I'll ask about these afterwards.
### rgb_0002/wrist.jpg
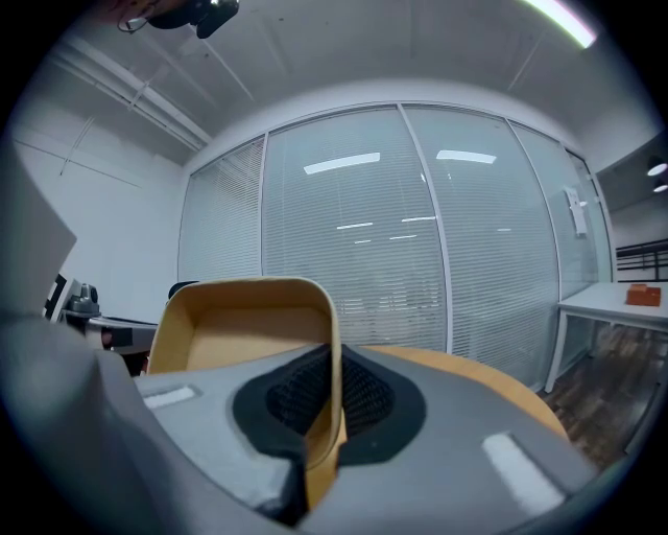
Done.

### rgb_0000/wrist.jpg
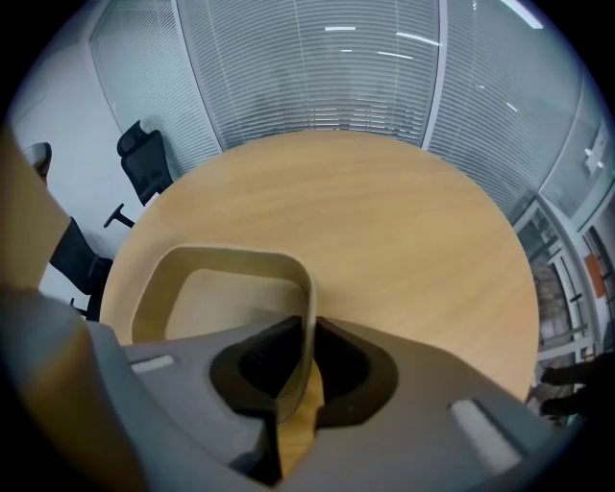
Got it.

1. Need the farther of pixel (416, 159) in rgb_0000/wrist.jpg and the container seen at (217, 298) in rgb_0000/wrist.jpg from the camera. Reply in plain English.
Pixel (416, 159) in rgb_0000/wrist.jpg sits farther back.
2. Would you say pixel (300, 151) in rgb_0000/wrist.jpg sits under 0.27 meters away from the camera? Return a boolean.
false
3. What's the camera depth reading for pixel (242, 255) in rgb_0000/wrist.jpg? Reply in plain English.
That's 0.125 meters.
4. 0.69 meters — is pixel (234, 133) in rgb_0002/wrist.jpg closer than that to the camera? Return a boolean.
false
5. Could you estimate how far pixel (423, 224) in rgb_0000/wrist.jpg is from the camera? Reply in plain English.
Around 0.176 meters.
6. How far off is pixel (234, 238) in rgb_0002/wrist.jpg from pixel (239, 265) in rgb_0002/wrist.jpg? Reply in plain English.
Roughly 0.219 meters.
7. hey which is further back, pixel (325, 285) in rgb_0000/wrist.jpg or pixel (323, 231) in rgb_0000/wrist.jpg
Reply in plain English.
Pixel (323, 231) in rgb_0000/wrist.jpg is deeper.
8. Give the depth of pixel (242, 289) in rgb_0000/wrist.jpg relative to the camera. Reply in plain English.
Close to 0.131 meters.
